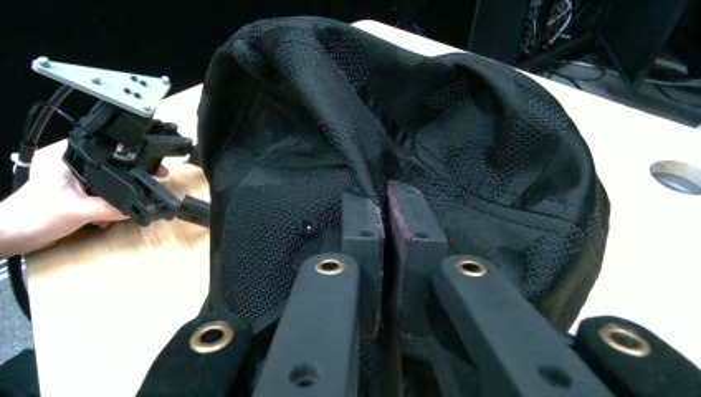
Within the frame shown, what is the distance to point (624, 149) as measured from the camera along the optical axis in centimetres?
36.5

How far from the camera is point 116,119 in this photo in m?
0.277

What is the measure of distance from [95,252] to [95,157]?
0.111 m

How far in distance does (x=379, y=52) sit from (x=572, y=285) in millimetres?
92

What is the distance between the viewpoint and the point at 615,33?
4.391 ft

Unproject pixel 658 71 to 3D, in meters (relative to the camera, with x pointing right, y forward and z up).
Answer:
(1.312, 1.516, 0.536)

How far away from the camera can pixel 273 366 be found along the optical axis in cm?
4.8

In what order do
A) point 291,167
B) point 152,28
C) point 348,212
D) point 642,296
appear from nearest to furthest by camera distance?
point 348,212, point 291,167, point 642,296, point 152,28

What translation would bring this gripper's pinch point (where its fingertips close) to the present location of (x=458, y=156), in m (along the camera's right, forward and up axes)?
(0.029, 0.011, 0.021)

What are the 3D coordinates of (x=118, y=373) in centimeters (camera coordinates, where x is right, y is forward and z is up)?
(-16.6, 25.5, -12.5)

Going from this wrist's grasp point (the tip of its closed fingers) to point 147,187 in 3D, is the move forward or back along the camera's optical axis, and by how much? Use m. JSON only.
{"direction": "forward", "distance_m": 0.179}

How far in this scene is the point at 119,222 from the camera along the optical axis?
36.3 cm

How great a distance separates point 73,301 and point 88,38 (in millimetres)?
857

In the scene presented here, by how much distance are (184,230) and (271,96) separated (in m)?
0.270

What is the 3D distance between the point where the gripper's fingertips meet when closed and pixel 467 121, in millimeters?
49

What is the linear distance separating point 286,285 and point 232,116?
2.69 inches

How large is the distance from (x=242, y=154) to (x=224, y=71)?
0.093 ft

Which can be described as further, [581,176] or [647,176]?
[647,176]

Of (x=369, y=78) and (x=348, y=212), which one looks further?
(x=369, y=78)

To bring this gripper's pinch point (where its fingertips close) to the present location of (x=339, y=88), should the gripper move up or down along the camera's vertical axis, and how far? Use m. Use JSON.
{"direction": "up", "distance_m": 0.039}

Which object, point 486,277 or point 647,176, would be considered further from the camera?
point 647,176

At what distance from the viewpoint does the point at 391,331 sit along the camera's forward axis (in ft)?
0.294

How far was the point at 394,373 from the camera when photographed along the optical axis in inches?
3.55

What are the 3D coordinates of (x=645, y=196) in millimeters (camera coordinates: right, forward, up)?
(266, 320, 2)

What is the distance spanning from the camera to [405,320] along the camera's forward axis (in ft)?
0.272

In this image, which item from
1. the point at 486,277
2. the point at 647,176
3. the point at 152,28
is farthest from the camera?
the point at 152,28

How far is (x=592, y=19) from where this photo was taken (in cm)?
147.1
